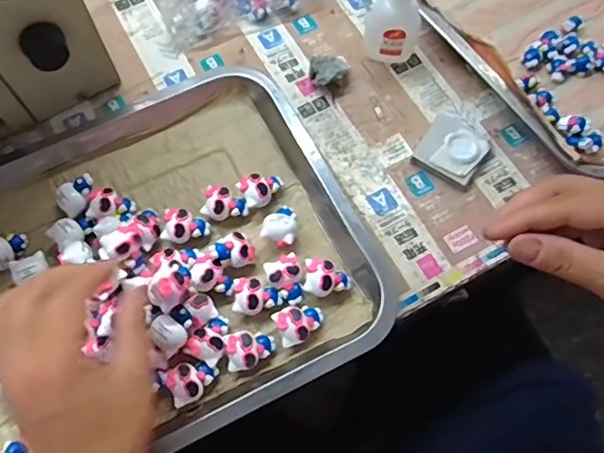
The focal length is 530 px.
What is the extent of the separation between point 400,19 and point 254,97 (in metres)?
0.137

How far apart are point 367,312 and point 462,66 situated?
23.9 cm

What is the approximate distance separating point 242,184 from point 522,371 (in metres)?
0.307

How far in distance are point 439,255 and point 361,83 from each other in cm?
16.9

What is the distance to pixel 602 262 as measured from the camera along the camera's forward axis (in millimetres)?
296

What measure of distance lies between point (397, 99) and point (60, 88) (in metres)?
0.287

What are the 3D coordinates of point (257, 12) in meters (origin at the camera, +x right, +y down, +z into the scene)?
(-0.041, -0.199, 0.488)

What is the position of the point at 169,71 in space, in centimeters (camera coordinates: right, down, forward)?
(-12.0, -14.1, 47.4)

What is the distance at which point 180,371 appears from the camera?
34.9 centimetres

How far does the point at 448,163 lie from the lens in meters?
0.428

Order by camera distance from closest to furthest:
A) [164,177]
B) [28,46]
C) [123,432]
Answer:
[123,432] < [28,46] < [164,177]

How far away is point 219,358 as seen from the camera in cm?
36.0

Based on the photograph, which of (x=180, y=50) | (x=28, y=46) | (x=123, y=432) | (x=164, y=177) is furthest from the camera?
(x=180, y=50)

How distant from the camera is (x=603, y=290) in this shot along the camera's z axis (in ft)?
0.978

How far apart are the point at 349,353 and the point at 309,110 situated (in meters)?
0.216

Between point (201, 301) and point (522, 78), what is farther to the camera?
point (522, 78)

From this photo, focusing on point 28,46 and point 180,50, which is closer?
point 28,46

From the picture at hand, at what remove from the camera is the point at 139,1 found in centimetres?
50.1

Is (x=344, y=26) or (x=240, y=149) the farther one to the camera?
(x=344, y=26)

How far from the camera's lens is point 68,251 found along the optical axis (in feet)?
1.216

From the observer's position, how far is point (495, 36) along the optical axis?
478 mm

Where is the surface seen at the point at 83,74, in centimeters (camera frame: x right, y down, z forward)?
(-18.3, -12.7, 43.4)

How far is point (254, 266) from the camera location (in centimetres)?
40.0
